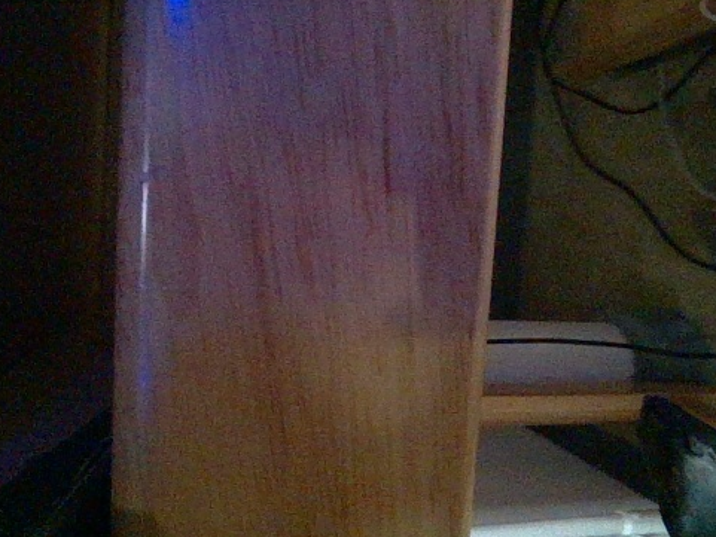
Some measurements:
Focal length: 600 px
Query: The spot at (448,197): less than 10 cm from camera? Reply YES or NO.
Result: YES
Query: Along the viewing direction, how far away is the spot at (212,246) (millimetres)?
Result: 70 mm
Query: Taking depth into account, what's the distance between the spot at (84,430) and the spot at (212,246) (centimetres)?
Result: 3.6 cm
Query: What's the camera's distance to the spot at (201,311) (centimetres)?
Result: 7.0 cm
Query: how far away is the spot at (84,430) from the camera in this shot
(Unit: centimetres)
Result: 8.2 cm
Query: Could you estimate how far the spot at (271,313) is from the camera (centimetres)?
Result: 7.1 cm
